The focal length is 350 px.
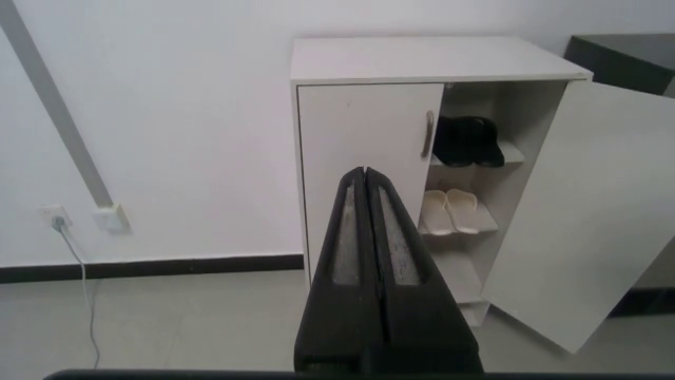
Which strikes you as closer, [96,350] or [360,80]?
[360,80]

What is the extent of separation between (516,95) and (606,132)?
0.879ft

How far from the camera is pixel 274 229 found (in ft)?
4.192

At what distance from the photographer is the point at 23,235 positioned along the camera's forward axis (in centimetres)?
122.7

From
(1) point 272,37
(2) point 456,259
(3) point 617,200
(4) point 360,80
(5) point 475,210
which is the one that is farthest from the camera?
(2) point 456,259

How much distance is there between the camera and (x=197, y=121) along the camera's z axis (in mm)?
1010

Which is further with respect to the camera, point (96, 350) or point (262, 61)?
point (96, 350)

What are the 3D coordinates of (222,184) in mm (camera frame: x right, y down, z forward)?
(-379, -30, 1143)

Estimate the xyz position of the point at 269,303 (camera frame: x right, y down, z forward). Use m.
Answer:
(-0.250, 0.410, 1.284)

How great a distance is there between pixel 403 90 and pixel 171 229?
98.7cm

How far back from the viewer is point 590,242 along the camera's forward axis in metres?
0.816

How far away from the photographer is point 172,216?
1212 millimetres

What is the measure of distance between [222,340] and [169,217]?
46.2 cm

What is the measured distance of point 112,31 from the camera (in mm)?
860

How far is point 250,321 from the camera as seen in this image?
1.230 meters

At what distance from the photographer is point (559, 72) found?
0.673 meters

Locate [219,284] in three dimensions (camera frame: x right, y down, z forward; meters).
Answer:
(-0.454, 0.355, 1.342)

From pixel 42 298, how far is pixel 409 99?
1.516 meters

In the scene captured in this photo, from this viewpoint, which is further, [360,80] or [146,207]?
[146,207]

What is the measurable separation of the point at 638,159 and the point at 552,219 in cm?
22.3

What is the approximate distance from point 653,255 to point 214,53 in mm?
1133

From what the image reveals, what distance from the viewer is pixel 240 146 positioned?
3.489 ft

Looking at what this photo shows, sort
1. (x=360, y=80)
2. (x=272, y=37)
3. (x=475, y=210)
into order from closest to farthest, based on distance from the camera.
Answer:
(x=360, y=80) → (x=272, y=37) → (x=475, y=210)
